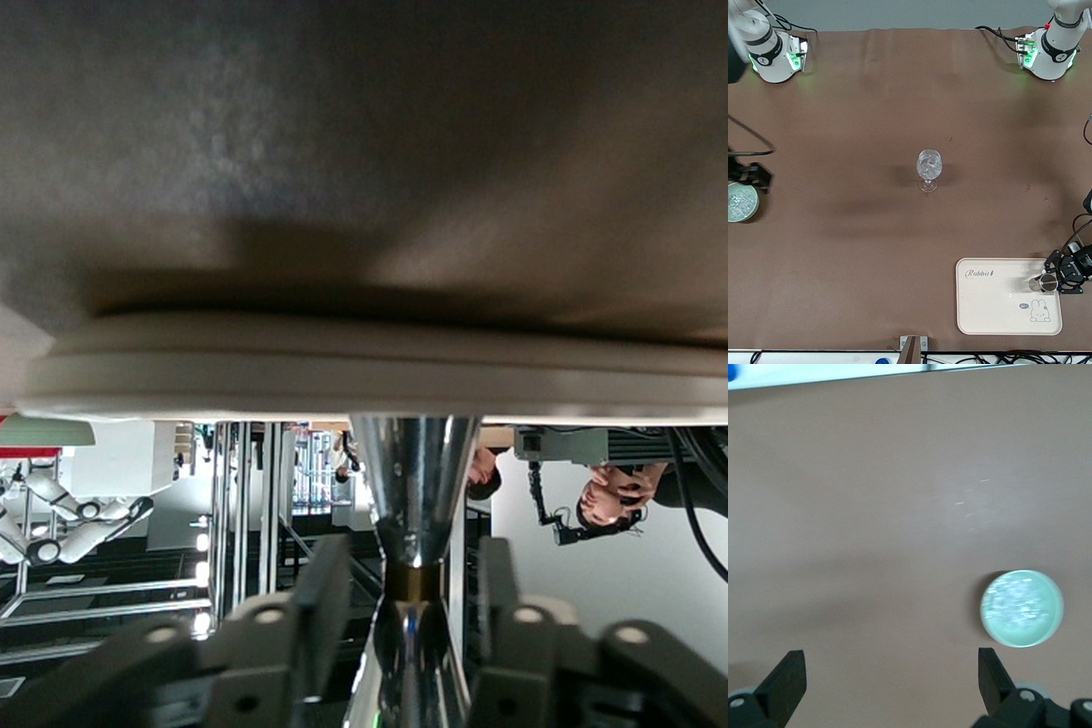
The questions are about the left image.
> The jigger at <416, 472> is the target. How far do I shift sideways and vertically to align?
right 0.005 m / up 0.050 m
